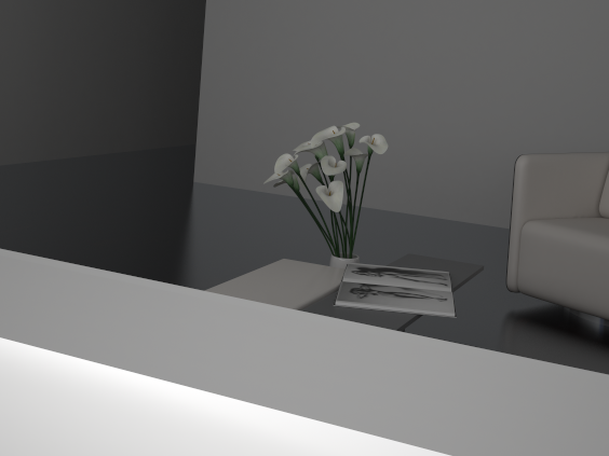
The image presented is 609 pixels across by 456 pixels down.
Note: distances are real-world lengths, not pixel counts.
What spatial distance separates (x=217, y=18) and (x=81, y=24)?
1543mm

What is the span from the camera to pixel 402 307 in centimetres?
285

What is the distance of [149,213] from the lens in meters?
5.78

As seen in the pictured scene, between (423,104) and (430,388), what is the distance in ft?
19.6

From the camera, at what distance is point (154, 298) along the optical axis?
504mm

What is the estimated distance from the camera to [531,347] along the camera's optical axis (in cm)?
368

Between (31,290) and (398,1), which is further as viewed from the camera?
(398,1)

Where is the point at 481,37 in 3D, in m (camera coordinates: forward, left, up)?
(6.02, -1.14, 1.22)

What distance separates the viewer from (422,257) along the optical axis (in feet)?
11.8

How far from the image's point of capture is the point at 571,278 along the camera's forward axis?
13.1ft

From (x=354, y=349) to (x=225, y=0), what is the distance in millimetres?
6642

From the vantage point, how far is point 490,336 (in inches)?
149

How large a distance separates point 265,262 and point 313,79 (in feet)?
7.30

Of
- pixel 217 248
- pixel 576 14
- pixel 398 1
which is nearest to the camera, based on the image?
pixel 217 248

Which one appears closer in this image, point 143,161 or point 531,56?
point 531,56

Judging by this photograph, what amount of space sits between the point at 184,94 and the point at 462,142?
3.93 meters

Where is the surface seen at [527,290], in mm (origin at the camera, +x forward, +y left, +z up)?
(4181, -958, -263)

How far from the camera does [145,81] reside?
8.73m

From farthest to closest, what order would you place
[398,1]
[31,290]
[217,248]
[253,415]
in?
1. [398,1]
2. [217,248]
3. [31,290]
4. [253,415]

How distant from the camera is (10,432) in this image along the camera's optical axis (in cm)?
43

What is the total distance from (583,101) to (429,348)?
5656 millimetres

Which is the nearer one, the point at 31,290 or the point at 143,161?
the point at 31,290

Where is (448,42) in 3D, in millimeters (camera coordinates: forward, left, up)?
(6123, -947, 1207)
